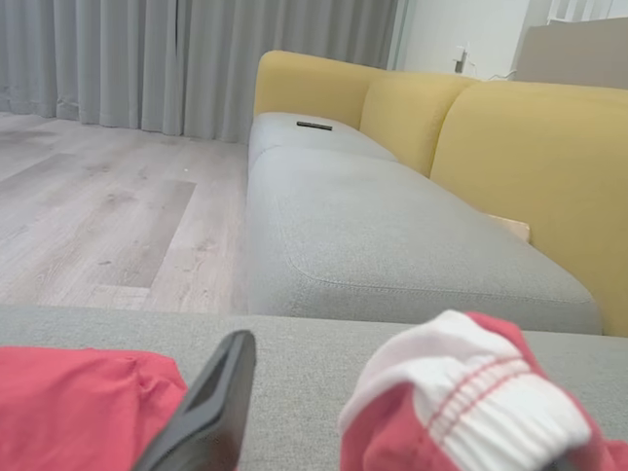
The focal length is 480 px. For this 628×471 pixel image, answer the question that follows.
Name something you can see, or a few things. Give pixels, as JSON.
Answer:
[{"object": "white elastic waistband", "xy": [492, 418]}]

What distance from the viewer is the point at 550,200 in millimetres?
1027

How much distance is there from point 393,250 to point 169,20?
10.946ft

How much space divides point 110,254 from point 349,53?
283.1 cm

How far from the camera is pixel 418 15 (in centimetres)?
314.6

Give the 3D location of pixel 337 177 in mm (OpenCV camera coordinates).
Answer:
(57, -135, 1153)

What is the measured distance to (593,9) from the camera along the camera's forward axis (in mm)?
1817

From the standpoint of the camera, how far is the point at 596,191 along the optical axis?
88.8cm

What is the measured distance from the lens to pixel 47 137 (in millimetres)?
2971

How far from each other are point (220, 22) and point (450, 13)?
1705mm

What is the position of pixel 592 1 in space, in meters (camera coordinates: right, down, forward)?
(1.046, -0.881, 1.815)

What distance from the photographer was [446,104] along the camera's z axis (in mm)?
1735

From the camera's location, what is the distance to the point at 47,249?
144.2cm

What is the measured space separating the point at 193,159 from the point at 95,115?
1.117m

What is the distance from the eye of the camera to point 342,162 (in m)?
1.397

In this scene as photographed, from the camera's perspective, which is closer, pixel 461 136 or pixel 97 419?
pixel 97 419

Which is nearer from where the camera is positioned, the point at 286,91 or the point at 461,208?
the point at 461,208

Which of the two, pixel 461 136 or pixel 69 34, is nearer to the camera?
pixel 461 136
